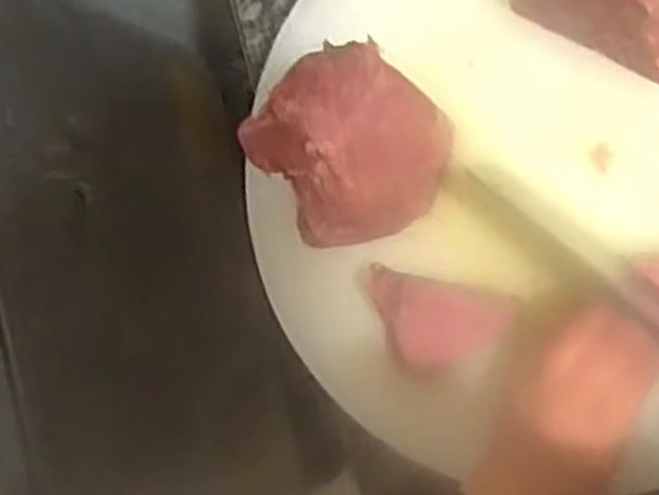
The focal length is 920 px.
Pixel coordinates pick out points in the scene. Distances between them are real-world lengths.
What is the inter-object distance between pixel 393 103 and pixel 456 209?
8.8 centimetres

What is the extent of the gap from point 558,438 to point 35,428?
0.411 m

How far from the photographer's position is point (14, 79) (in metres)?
0.779

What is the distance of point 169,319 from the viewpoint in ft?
2.983

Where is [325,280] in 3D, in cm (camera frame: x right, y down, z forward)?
(-0.1, 2.0, 55.4)

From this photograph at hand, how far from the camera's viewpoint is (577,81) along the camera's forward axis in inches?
20.51

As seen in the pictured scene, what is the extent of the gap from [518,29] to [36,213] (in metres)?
0.417

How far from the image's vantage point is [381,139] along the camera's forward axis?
486mm

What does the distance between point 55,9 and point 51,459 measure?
407mm

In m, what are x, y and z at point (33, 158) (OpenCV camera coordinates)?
(-0.235, -0.072, 0.772)

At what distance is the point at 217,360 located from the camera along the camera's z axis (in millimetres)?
980

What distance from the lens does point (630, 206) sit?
50.9cm

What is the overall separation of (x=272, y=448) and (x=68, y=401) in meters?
0.365

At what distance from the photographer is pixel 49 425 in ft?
2.340

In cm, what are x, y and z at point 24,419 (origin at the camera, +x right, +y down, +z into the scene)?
(-21.4, 12.2, 68.3)

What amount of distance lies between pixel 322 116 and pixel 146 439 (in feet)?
1.514

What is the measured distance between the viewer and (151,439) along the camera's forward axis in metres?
0.847

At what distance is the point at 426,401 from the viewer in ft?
1.761
